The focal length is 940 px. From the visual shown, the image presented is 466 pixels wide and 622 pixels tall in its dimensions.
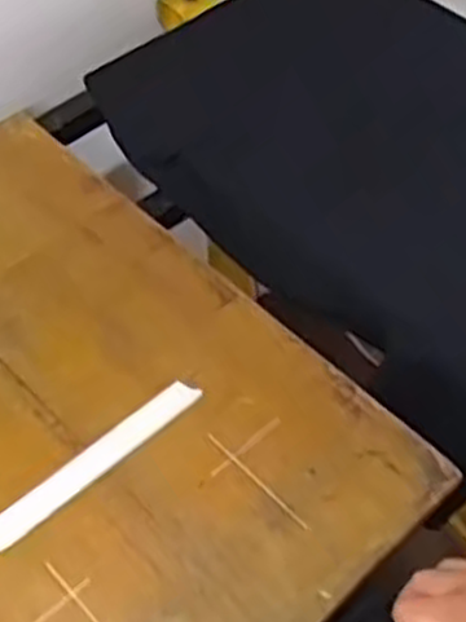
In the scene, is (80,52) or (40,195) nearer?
(40,195)

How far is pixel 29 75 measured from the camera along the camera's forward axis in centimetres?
114.5

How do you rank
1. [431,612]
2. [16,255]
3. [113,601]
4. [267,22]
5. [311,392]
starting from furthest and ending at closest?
[267,22]
[16,255]
[311,392]
[113,601]
[431,612]

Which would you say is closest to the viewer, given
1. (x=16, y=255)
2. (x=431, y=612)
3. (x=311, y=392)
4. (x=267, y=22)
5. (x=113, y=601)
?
(x=431, y=612)

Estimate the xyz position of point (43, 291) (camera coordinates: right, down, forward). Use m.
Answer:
(-0.172, -0.018, 0.876)

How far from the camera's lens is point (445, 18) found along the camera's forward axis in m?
1.047

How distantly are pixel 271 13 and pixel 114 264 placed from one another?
1.129ft

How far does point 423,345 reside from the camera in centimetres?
91.9

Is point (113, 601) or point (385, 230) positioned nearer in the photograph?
point (113, 601)

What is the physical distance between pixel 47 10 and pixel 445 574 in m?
0.789

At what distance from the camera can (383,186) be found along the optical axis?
0.948m

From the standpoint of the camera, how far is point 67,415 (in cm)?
80.0

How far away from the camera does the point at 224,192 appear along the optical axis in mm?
995

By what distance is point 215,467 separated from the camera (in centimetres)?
76.4

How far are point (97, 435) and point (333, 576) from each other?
0.225 m

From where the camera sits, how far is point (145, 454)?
2.538ft

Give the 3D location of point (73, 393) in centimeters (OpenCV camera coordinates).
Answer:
(-13.4, 7.0, 81.3)

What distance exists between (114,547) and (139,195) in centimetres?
44.8

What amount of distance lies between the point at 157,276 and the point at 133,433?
16.4cm

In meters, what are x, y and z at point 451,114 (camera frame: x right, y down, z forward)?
(0.224, -0.202, 0.951)

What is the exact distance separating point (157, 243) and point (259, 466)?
0.812 ft

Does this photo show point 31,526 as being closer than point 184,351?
Yes

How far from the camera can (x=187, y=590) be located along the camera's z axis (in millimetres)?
707
